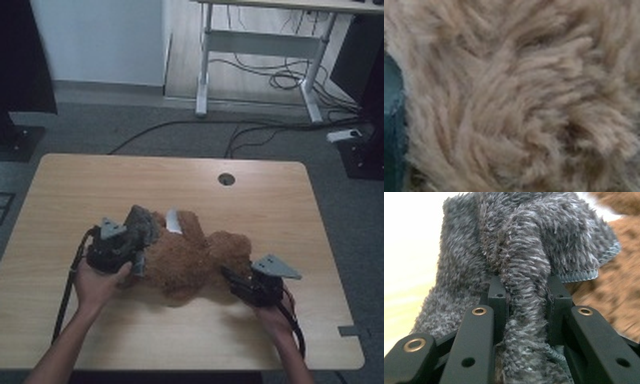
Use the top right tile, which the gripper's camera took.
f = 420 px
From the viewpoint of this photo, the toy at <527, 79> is 76 millimeters away.
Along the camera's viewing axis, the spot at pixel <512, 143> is 77 millimeters out.
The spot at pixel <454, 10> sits 76 millimeters from the camera.
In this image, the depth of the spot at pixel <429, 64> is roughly 77 millimeters.
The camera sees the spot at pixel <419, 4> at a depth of 75 millimeters.
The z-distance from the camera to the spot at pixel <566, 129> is 78 millimeters.
